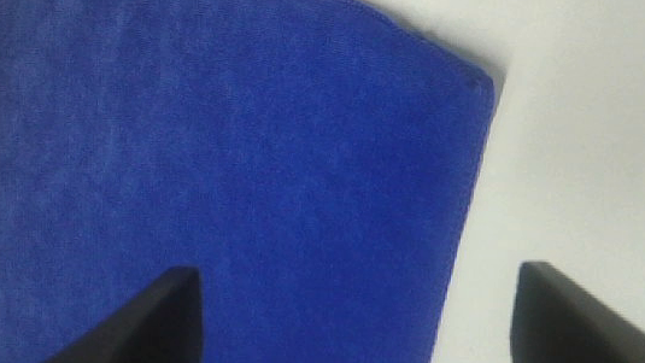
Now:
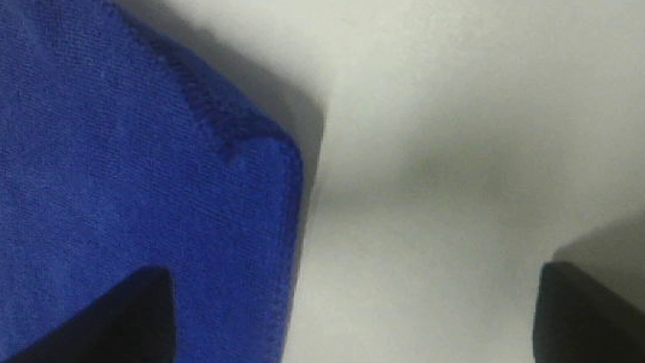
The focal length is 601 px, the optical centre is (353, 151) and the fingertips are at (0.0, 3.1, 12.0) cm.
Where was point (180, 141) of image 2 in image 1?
[407, 97]
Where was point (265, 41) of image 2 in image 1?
[472, 33]
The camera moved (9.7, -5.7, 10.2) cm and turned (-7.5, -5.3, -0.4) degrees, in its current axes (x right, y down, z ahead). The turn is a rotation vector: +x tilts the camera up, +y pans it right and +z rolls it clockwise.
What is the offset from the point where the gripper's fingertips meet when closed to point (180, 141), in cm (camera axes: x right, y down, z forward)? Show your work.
Same point in image 1: (407, 97)
Lens distortion: small
Corrected for the turn = (407, 97) rotated by (7.5, 5.3, 0.4) degrees = (466, 16)
Disparity in x = 466 − 180 = 286 px
Pixels from centre = 466 − 353 = 113 px
Depth = (focal length × move right − pixels from centre × move ahead) ÷ disparity = (601 × 9.7 − 113 × 10.2) ÷ 286 = (5829.7 − 1152.6) ÷ 286 = 4677.1 ÷ 286 = 16.4 cm
Right of the camera = (x − centre x) × depth ÷ focal length = (180 − 353) × 16.4 ÷ 601 = -4.7 cm
Down from the camera = (y − centre y) × depth ÷ focal length = (141 − 151) × 16.4 ÷ 601 = -0.3 cm
From the fingertips = (right, down, depth) − fingertips = (-4.7, -0.3, 16.4) − (0.0, 3.1, 12.0) = (-4.7, -3.4, 4.4) cm
Between the fingers? no
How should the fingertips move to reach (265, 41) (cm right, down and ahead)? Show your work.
Same point in image 1: (472, 33)
Lens distortion: small
Corrected for the turn = (472, 33) rotated by (7.5, 5.3, 0.4) degrees = (538, -54)
Disparity in x = 538 − 265 = 273 px
Pixels from centre = 538 − 353 = 185 px
Depth = (focal length × move right − pixels from centre × move ahead) ÷ disparity = (601 × 9.7 − 185 × 10.2) ÷ 273 = (5829.7 − 1887) ÷ 273 = 3942.7 ÷ 273 = 14.4 cm
Right of the camera = (x − centre x) × depth ÷ focal length = (265 − 353) × 14.4 ÷ 601 = -2.1 cm
Down from the camera = (y − centre y) × depth ÷ focal length = (41 − 151) × 14.4 ÷ 601 = -2.6 cm
From the fingertips = (right, down, depth) − fingertips = (-2.1, -2.6, 14.4) − (0.0, 3.1, 12.0) = (-2.1, -5.7, 2.4) cm
Between the fingers? no
